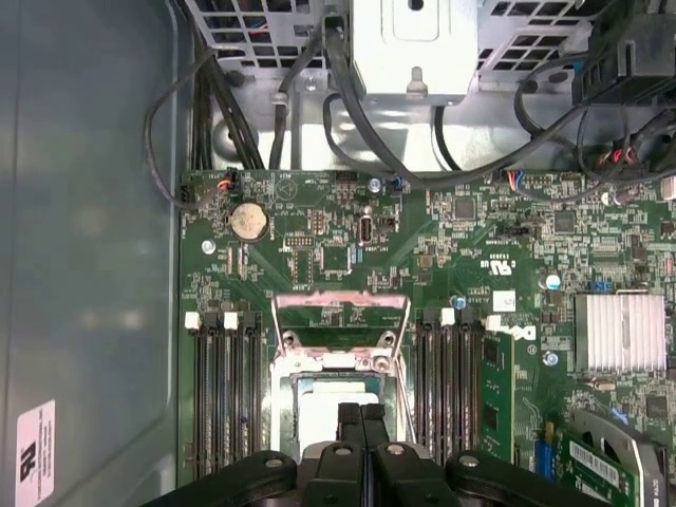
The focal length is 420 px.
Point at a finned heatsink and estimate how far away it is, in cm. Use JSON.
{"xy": [621, 331], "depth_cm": 23.0}
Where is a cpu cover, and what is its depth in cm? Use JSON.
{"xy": [341, 305], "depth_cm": 23.3}
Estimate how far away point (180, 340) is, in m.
0.23
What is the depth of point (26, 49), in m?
0.12
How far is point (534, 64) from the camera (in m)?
0.24
